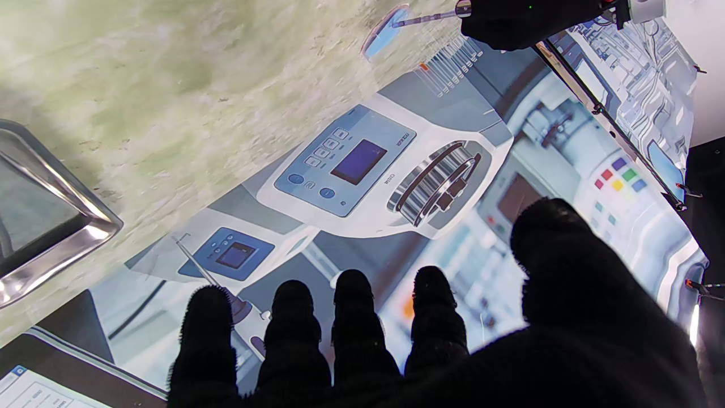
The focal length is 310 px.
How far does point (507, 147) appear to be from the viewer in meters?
0.927

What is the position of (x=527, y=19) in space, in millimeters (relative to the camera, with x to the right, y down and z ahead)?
(168, -188, 311)

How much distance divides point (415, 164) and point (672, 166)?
1.493 meters

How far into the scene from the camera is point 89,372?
44.2cm

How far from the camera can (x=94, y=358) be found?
0.449 meters

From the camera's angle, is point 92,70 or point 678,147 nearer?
point 92,70

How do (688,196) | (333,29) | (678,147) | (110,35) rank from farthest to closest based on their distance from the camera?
(678,147), (688,196), (333,29), (110,35)

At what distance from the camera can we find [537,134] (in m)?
1.011

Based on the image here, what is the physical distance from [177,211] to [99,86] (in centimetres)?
28.7

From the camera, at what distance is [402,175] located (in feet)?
2.420

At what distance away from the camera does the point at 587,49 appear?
1465 millimetres

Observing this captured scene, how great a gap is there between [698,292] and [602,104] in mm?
817

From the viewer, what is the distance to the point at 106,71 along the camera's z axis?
0.553 ft

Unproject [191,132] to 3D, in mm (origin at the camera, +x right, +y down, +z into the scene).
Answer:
(-156, -66, 284)

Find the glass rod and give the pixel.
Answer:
(422, 20)

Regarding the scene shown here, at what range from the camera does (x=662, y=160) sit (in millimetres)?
1419

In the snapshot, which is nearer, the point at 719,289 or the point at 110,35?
the point at 110,35

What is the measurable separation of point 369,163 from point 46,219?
55.7 cm
